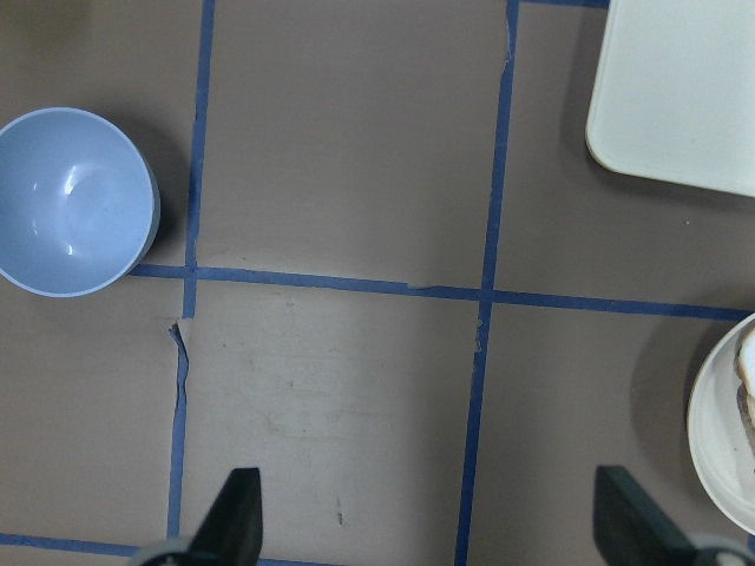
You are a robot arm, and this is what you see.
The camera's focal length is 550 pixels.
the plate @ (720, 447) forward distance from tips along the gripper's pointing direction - 27.0 centimeters
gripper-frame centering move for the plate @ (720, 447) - right 25.8 centimeters and down 10.4 centimeters
